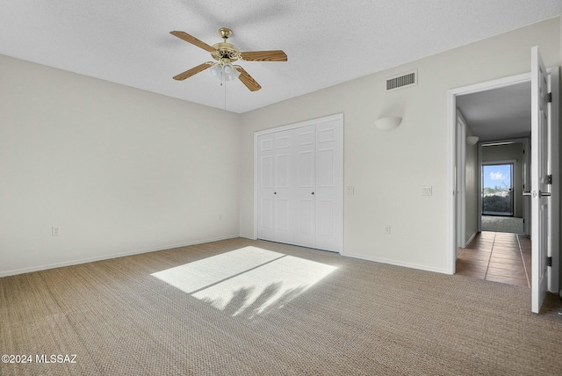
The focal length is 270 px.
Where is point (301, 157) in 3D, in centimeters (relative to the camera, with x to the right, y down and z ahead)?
(37, -54, 487)

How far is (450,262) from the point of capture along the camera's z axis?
3266 mm

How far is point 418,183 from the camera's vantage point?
351 centimetres

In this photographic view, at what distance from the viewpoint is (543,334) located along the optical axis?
193cm

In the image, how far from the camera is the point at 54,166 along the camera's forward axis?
11.9 feet

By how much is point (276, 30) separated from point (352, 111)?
1.82 m

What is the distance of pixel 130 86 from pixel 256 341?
425 cm

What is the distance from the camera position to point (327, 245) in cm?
450

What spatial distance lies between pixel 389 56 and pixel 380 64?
0.22 metres

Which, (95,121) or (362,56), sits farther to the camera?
(95,121)

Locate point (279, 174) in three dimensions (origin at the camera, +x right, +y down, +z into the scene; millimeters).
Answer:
(-25, -262, 5227)

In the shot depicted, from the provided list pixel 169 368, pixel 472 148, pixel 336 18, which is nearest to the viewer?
pixel 169 368

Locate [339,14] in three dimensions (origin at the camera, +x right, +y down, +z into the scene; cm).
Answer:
(55, -162, 254)

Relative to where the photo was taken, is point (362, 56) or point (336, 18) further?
point (362, 56)

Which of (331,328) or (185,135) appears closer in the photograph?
(331,328)

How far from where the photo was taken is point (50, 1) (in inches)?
92.9

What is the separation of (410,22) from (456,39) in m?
0.74

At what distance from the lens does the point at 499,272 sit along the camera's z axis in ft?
11.1

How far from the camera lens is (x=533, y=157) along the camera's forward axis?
2230mm

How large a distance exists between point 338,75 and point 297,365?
361 centimetres

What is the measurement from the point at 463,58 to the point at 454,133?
859 mm

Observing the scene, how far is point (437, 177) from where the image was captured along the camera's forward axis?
3.35 meters

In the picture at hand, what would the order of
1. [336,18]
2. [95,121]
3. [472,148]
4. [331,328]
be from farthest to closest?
1. [472,148]
2. [95,121]
3. [336,18]
4. [331,328]
